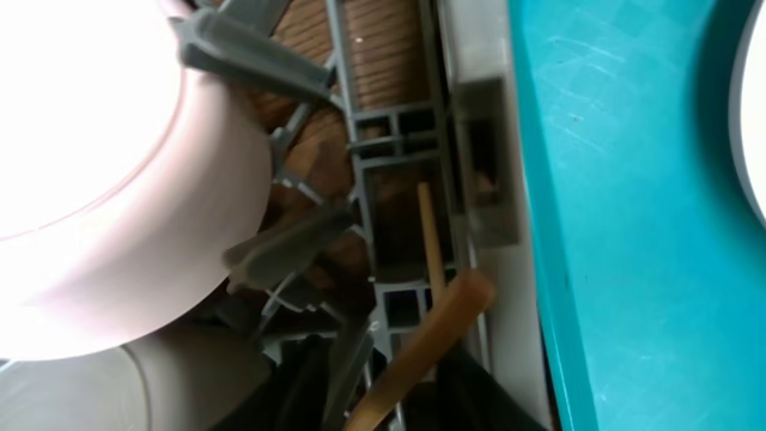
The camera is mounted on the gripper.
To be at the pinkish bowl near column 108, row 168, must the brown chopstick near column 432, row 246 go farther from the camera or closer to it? Closer
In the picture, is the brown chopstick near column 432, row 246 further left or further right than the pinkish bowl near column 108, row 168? Right
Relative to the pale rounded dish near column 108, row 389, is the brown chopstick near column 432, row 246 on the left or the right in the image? Right
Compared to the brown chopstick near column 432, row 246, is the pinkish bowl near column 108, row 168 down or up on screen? Up
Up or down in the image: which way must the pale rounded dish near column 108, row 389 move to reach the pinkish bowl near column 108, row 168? Up
